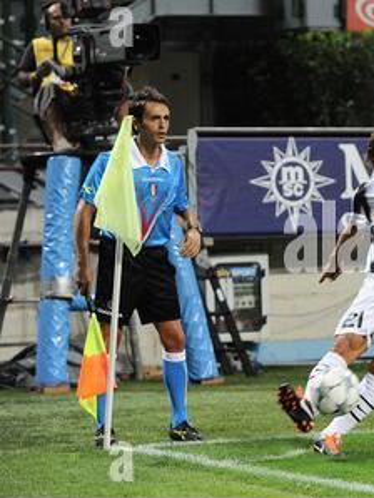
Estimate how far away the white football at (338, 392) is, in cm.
1112.5
